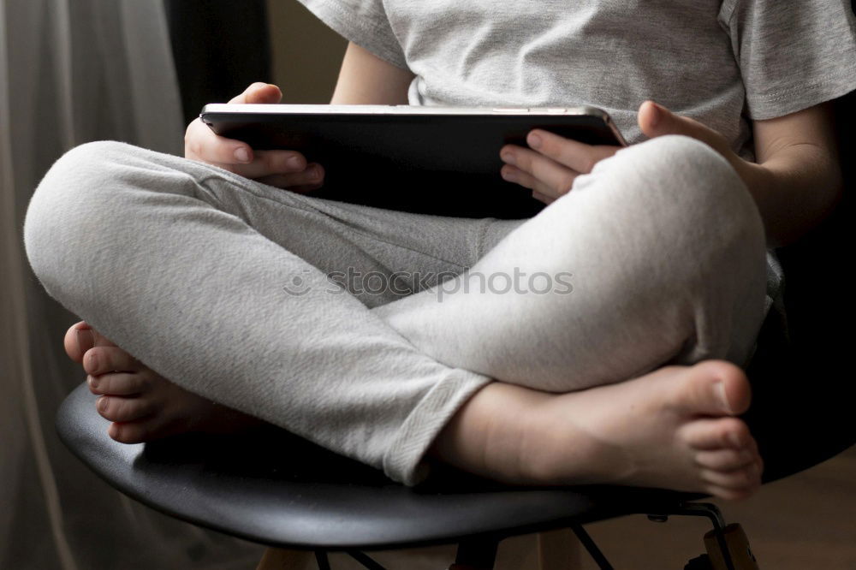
Operator: How far is it from the black plastic seat at column 322, row 491 over to the tablet computer at column 412, row 151, in centimeters? Answer in JSON.
Robot: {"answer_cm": 21.3}
Operator: In this picture, how far from the camera is the tablet computer, in centimeters? Answer in JSON.
Robot: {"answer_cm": 80.5}
Operator: Distance between the spot at pixel column 643, row 236 and the gray sweatpants at column 378, row 336 please
In centimeters, please. Answer in JSON.
Robot: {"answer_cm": 16.3}
Operator: I need to know if the gray sweatpants is closer than 100 centimetres to the camera. Answer in JSON.
Robot: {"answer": true}
Operator: what depth is the black plastic seat at column 322, row 491 at
In centimeters, please. Answer in JSON.
Robot: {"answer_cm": 71.9}
Operator: Assess if the spot at pixel column 599, row 78 is at a larger distance from the camera than the spot at pixel column 472, row 320. Answer in JSON.
Robot: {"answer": true}
Operator: When you look at this photo, can you tell me which of the two, the spot at pixel column 643, row 236 or the spot at pixel column 812, row 25, is positioned farther away from the camera that took it? Answer in JSON.
Robot: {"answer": "spot at pixel column 812, row 25"}
Operator: If I drew a straight line from the spot at pixel column 812, row 25 to the spot at pixel column 599, row 78, how long would it be, in centimeters? Answer in JSON.
Robot: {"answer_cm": 15.1}
